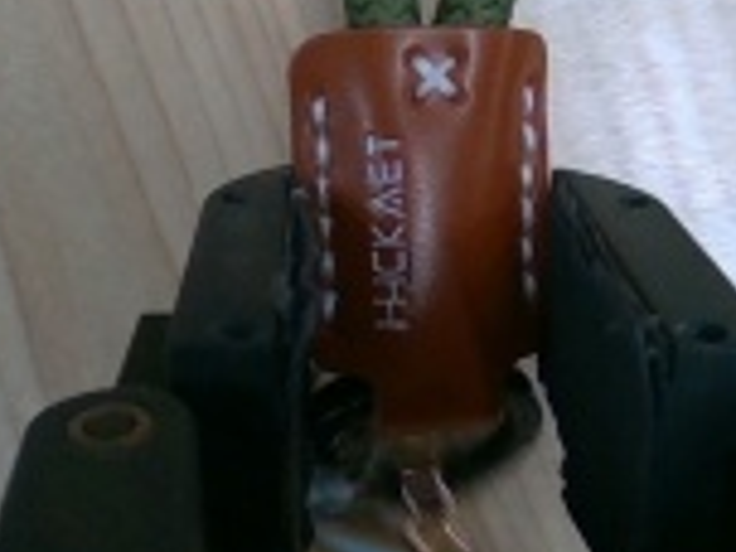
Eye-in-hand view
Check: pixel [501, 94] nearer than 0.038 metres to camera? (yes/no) no
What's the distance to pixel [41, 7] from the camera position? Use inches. Looks like 4.7 inches.
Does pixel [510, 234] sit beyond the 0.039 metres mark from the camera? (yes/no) yes
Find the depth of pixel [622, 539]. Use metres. Its depth is about 0.082 metres.
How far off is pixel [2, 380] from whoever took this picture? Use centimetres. That's 12.7 centimetres.
